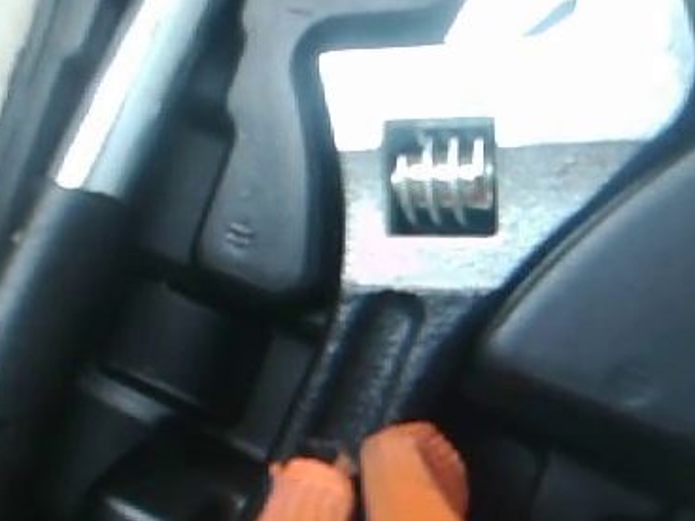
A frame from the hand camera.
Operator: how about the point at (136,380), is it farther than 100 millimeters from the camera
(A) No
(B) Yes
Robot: (B) Yes
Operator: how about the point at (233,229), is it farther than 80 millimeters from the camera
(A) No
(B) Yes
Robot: (B) Yes
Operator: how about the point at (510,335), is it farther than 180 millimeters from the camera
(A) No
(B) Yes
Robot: (A) No
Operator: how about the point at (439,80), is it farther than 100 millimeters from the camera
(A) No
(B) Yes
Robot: (B) Yes
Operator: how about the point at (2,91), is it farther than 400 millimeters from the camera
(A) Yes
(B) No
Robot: (B) No
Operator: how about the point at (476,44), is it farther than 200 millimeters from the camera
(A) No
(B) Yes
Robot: (A) No
